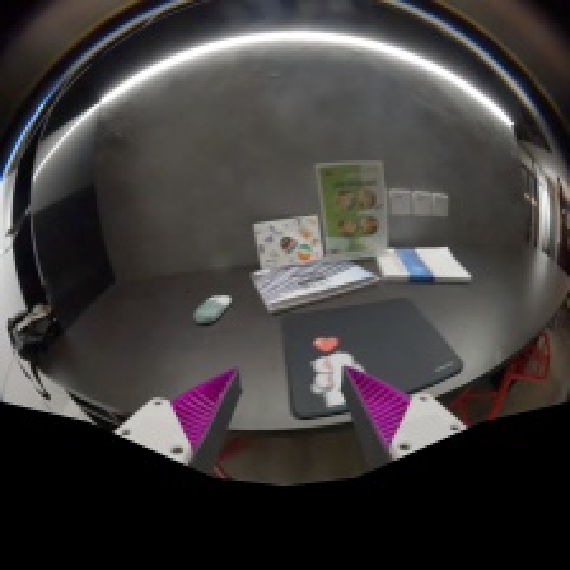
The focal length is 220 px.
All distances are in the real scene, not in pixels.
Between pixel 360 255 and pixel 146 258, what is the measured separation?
0.809m

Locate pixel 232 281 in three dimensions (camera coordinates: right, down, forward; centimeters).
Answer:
(-16.1, -1.0, 67.3)

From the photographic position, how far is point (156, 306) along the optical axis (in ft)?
1.861

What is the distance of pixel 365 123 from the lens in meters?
0.570

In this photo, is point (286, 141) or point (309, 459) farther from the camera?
point (309, 459)

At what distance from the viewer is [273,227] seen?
69.8cm

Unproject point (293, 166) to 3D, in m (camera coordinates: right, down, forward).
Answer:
(0.027, -0.380, 0.649)

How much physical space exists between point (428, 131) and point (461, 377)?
847mm

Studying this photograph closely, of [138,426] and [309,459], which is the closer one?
[138,426]

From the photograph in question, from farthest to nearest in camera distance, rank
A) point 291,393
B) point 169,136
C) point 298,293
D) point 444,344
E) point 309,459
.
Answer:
1. point 309,459
2. point 169,136
3. point 298,293
4. point 444,344
5. point 291,393

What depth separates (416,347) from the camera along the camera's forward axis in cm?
32.7

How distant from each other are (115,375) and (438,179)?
3.805 feet

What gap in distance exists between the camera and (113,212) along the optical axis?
679 mm

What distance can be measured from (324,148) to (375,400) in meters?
0.727

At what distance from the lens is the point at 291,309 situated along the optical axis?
0.496m

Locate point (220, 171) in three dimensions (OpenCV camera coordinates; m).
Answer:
(-0.216, -0.373, 0.649)

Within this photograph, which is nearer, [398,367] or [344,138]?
[398,367]

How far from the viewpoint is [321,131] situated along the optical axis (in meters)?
0.592

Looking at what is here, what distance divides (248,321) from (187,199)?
0.507 meters

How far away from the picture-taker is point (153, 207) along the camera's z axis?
688 mm

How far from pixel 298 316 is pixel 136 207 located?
74.2cm

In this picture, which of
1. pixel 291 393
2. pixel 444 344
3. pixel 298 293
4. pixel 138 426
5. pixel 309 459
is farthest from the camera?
pixel 309 459

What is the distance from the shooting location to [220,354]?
0.379 meters
